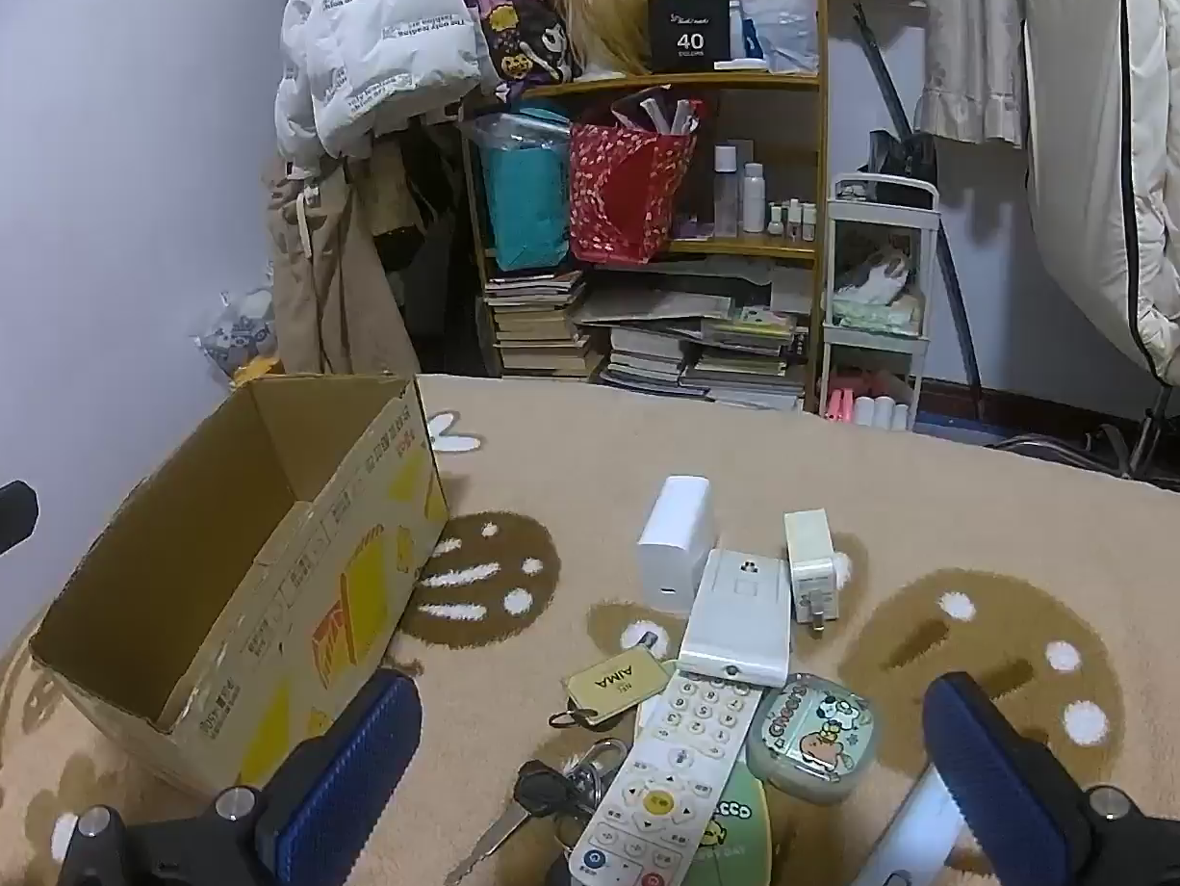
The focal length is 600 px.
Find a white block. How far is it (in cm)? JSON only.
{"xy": [679, 552], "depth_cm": 30.3}
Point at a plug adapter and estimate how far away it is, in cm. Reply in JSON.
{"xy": [814, 566], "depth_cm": 29.3}
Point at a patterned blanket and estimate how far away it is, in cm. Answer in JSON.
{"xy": [1012, 537], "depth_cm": 35.7}
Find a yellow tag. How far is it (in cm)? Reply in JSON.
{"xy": [612, 684], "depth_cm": 28.1}
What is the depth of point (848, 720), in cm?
24.0
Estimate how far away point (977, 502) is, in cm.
38.9
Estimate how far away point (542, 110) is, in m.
0.90
